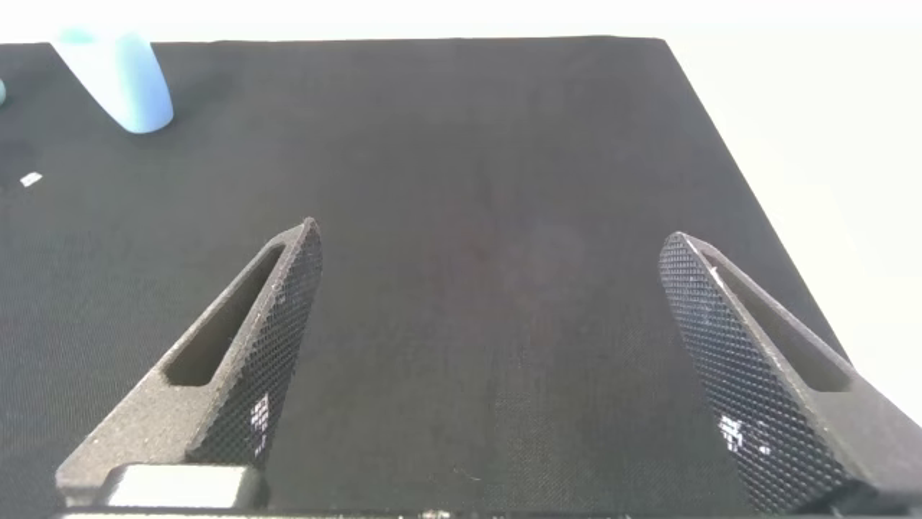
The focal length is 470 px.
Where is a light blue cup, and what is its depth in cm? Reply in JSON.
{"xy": [121, 80], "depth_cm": 44.5}
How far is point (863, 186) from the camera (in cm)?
42.7
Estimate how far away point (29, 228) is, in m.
0.406
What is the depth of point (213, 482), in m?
0.065
